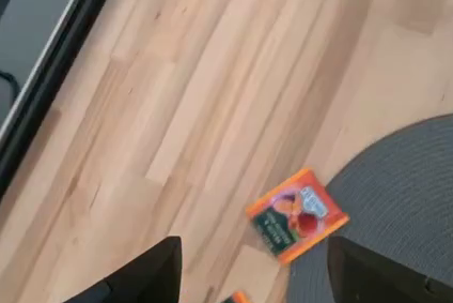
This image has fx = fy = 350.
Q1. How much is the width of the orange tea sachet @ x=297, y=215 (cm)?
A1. 7.4cm

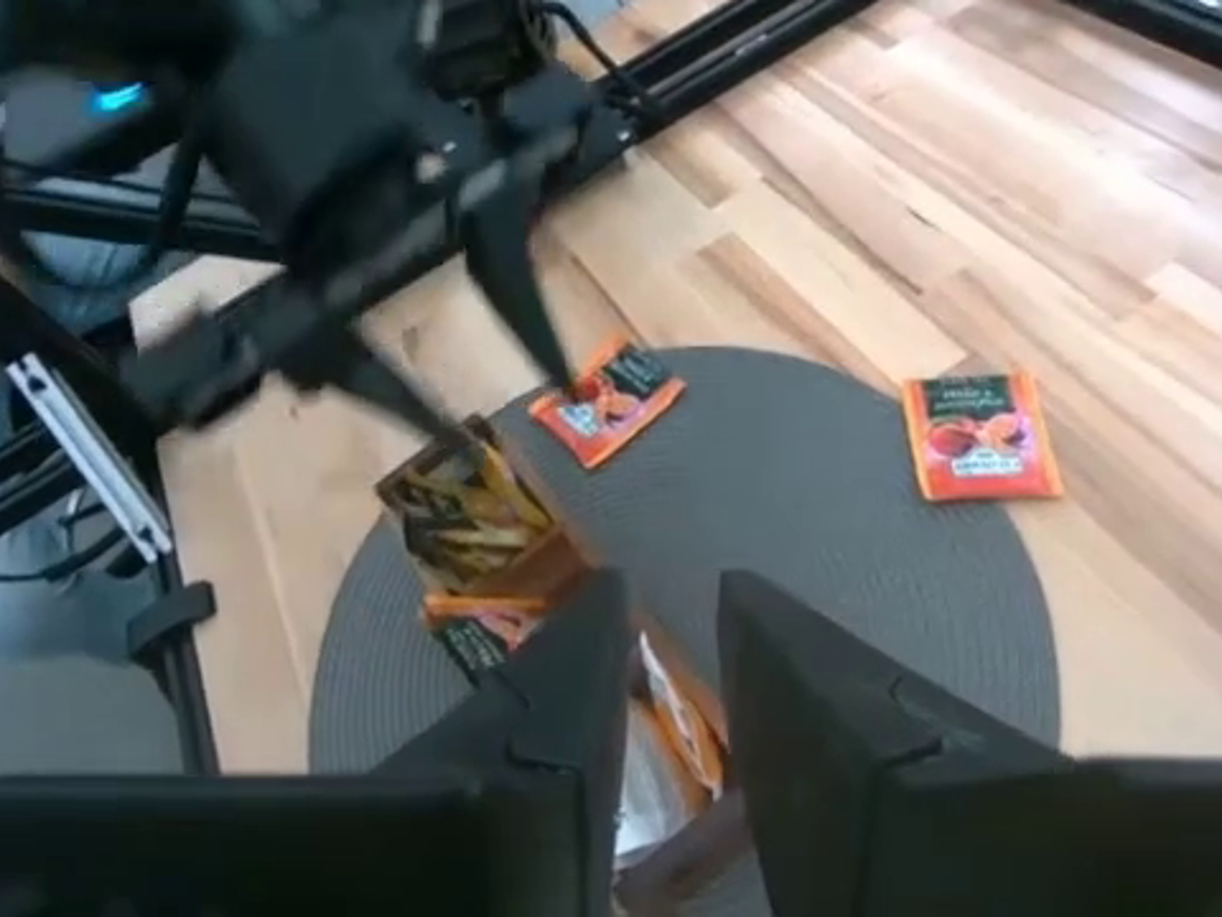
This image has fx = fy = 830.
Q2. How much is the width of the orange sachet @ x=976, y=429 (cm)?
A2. 6.6cm

